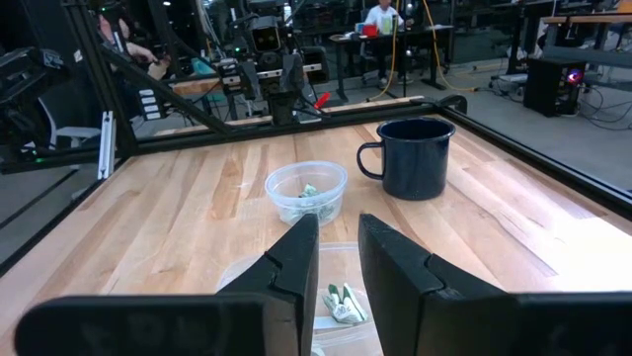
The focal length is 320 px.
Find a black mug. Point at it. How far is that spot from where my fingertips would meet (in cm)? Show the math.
Where the fingertips would meet: pixel (345, 233), depth ≈ 10.9 cm
Black mug: pixel (410, 157), depth ≈ 40.9 cm
Forward = object depth − fingertip depth = 40.9 − 10.9 = 30.0 cm
Right of the fingertips ≈ 11.1 cm
Down from the fingertips ≈ -4.5 cm
Total distance = √(forward² + right² + down²) = √(30.0² + 11.1² + (-4.5)²) = 32.3 cm
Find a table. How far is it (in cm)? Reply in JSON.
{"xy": [429, 223], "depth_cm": 38.7}
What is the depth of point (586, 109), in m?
2.900
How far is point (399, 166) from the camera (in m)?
0.423
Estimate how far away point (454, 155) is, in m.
0.551
